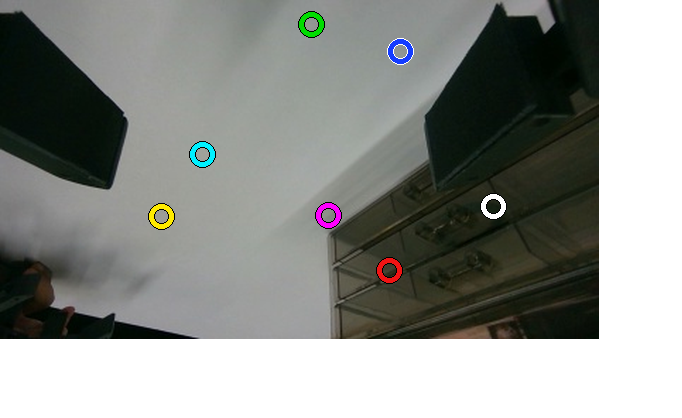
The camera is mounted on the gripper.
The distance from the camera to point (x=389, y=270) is 22.1 cm.
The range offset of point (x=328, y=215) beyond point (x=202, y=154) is 4.9 cm.
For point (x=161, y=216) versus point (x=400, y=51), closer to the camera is point (x=400, y=51).
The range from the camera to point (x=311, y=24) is 16.3 cm.
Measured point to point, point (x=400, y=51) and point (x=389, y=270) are 14.8 cm apart.
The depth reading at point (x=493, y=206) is 17.6 cm.
